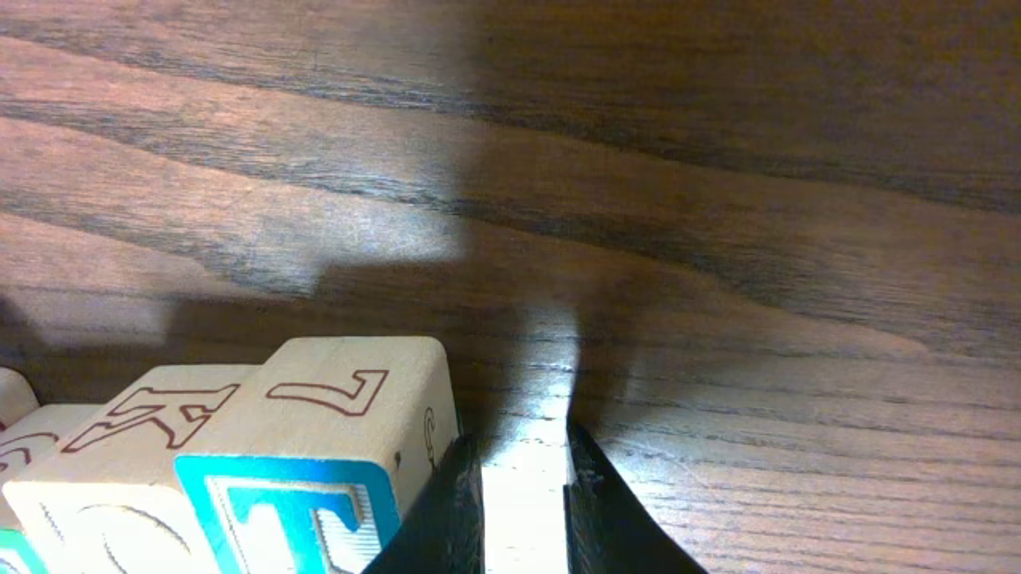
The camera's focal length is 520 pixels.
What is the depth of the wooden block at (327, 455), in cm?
7.3
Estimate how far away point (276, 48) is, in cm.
7.3
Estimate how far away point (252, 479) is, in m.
0.070
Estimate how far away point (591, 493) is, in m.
0.069
